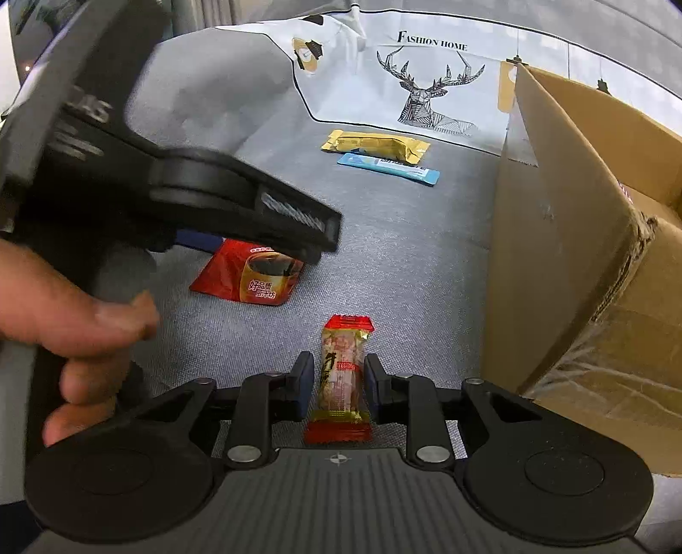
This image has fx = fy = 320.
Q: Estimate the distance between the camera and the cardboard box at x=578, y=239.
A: Its depth is about 8.1 centimetres.
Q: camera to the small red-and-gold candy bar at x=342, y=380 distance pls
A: The small red-and-gold candy bar at x=342, y=380 sits about 12.7 centimetres away.
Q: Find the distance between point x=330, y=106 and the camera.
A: 46.3 centimetres.
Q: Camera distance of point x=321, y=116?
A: The depth is 44.9 centimetres.
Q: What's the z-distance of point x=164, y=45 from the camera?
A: Close to 25.6 centimetres.
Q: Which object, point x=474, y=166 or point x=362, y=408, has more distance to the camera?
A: That would be point x=474, y=166.
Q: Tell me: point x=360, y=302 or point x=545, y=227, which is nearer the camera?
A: Point x=545, y=227 is closer to the camera.
